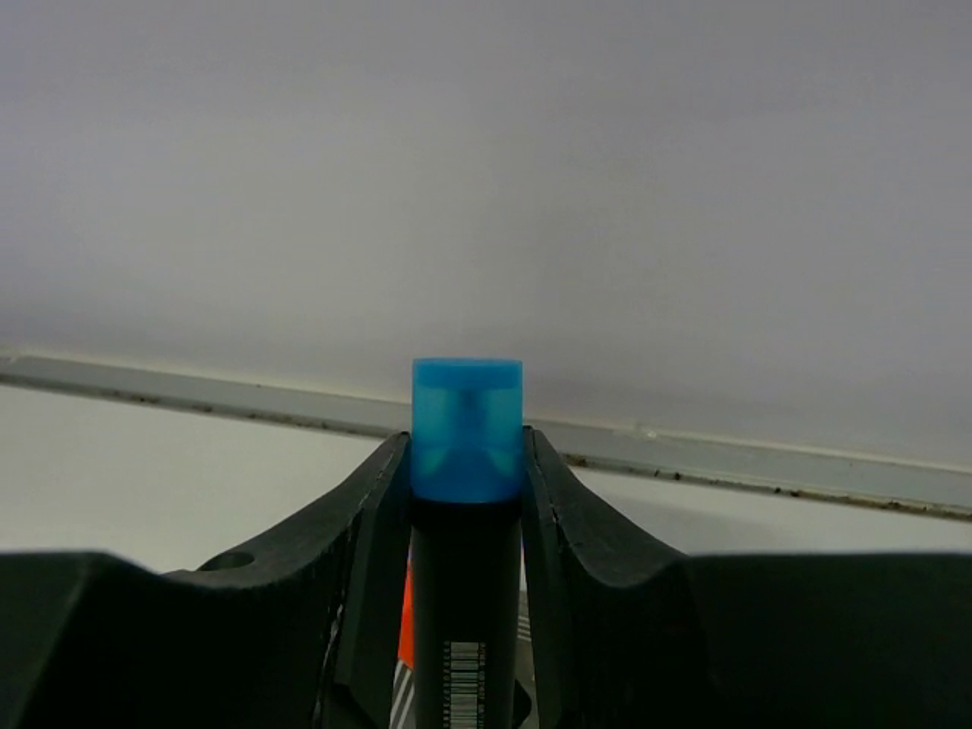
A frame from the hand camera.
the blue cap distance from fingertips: 1.2 inches
